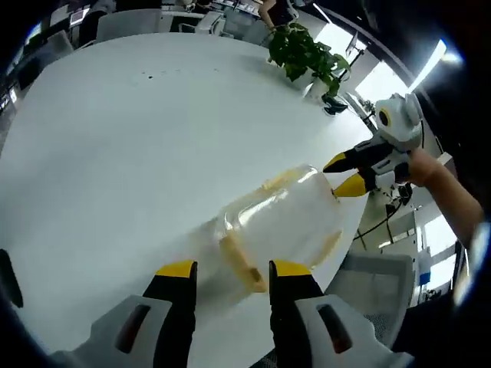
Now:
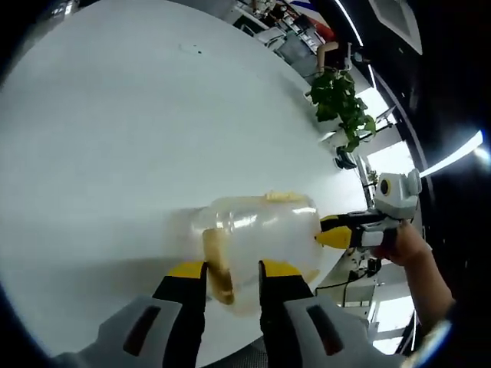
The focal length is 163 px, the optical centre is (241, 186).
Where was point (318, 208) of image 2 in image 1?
[325, 162]
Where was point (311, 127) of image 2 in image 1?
[287, 89]
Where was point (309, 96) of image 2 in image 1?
[273, 61]
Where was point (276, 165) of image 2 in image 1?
[268, 143]
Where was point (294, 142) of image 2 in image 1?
[277, 112]
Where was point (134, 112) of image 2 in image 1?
[123, 163]
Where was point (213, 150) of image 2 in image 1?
[205, 160]
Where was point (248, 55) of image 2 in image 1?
[197, 52]
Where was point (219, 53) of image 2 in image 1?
[169, 66]
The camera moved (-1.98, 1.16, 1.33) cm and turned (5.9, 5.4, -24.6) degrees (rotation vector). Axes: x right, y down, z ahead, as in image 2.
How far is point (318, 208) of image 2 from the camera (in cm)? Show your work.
Same point in image 1: (325, 162)
Lens distortion: too large to triangulate
Depth by eye ≈ 38.7 cm
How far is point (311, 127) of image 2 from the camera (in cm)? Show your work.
Same point in image 1: (287, 89)
Lens distortion: too large to triangulate
Depth by eye ≈ 54.4 cm
